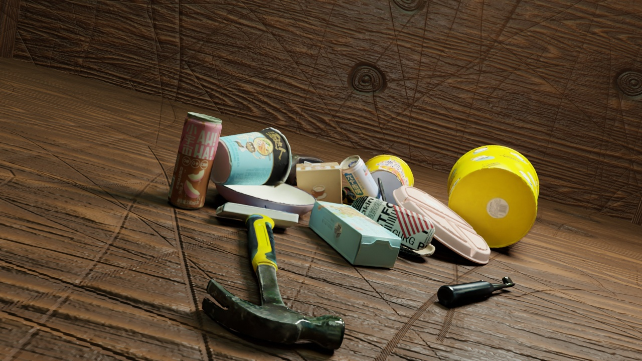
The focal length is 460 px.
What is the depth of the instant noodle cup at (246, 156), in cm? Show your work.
Endpoints: (214, 157), (291, 157)
Real span ≈ 13.4 cm
Span in the image = 291 - 214 = 77 px
Depth = focal length × real span / span in the image = 460 × 13.4 / 77 = 80.1 cm
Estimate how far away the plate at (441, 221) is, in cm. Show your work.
Endpoints: (398, 188), (488, 261)
Real span ≈ 23.4 cm
Span in the image = √((488 - 398)² + (261 - 188)²) = 116 px
Depth = focal length × real span / span in the image = 460 × 23.4 / 116 = 92.8 cm
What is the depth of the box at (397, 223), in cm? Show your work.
Endpoints: (350, 205), (434, 247)
Real span ≈ 16.7 cm
Span in the image = √((434 - 350)² + (247 - 205)²) = 94 px
Depth = focal length × real span / span in the image = 460 × 16.7 / 94 = 81.7 cm
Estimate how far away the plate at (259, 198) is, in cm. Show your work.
Endpoints: (215, 184), (314, 204)
Real span ≈ 18.7 cm
Span in the image = √((314 - 215)² + (204 - 184)²) = 101 px
Depth = focal length × real span / span in the image = 460 × 18.7 / 101 = 85.2 cm
